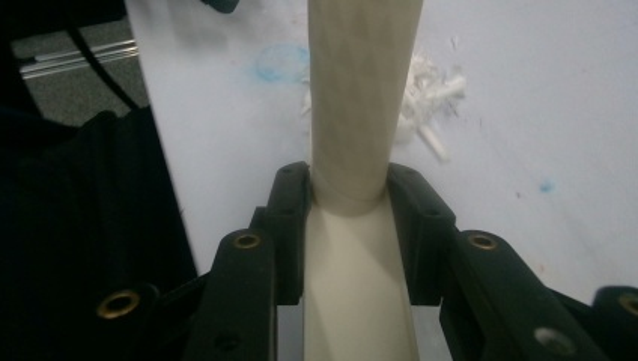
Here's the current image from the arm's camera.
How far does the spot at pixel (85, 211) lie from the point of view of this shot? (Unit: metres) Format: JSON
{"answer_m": 0.229}
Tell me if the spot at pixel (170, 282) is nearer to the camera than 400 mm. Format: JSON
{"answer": true}
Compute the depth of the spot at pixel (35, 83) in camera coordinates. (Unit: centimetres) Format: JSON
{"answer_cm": 109.2}
